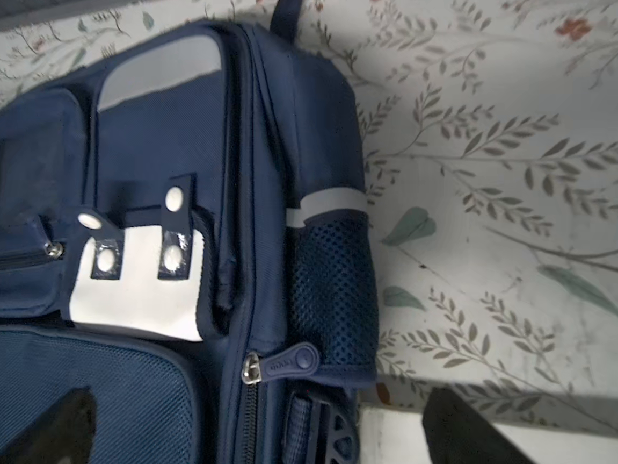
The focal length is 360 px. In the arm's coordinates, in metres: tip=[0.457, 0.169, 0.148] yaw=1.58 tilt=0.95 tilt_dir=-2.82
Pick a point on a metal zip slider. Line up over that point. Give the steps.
Metal zip slider: at (297, 363)
Spot straight below the gripper: (327, 394)
Gap right in the image ≈ -0.013 m
Gap up in the image ≈ 0.011 m
Image right, in the arm's axes = (cos(yaw), sin(yaw)) = (cos(1.58), sin(1.58)) = (-0.009, 1.000)
Image up, in the arm's axes = (-sin(yaw), cos(yaw)) = (-1.000, -0.009)
Move = gap right * image right + gap up * image up = -0.013 * (-0.009, 1.000) + 0.011 * (-1.000, -0.009) = (-0.011, -0.013) m
Goal = tip + move = (0.457, 0.169) + (-0.011, -0.013) = (0.446, 0.156) m
Distance to move = sqrt((-0.011)^2 + (-0.013)^2) = 0.017 m
Lined up before the move (within 0.02 m)? 0.017 < 0.02, so yes
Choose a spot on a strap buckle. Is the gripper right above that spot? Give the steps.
Strap buckle: at (321, 437)
Spot straight below the gripper: (327, 394)
Gap right in the image ≈ -0.004 m
Gap up in the image ≈ -0.016 m
Image right, in the arm's axes = (cos(yaw), sin(yaw)) = (cos(1.58), sin(1.58)) = (-0.009, 1.000)
Image up, in the arm's axes = (-sin(yaw), cos(yaw)) = (-1.000, -0.009)
Move = gap right * image right + gap up * image up = -0.004 * (-0.009, 1.000) + (-0.016) * (-1.000, -0.009) = (0.016, -0.004) m
Goal = tip + move = (0.457, 0.169) + (0.016, -0.004) = (0.473, 0.165) m
Distance to move = sqrt(0.016^2 + (-0.004)^2) = 0.016 m
Lined up (within 0.02 m)? 0.016 < 0.02, so yes
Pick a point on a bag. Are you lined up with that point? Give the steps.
Bag: at (153, 267)
Spot straight below the gripper: (327, 394)
Gap right in the image ≈ -0.103 m
Gap up in the image ≈ 0.063 m
Image right, in the arm's axes = (cos(yaw), sin(yaw)) = (cos(1.58), sin(1.58)) = (-0.009, 1.000)
Image up, in the arm's axes = (-sin(yaw), cos(yaw)) = (-1.000, -0.009)
Move = gap right * image right + gap up * image up = -0.103 * (-0.009, 1.000) + 0.063 * (-1.000, -0.009) = (-0.062, -0.104) m
Goal = tip + move = (0.457, 0.169) + (-0.062, -0.104) = (0.395, 0.065) m
Distance to move = sqrt((-0.062)^2 + (-0.104)^2) = 0.121 m
Lined up (within 0.02 m)? 0.121 >= 0.02, so no
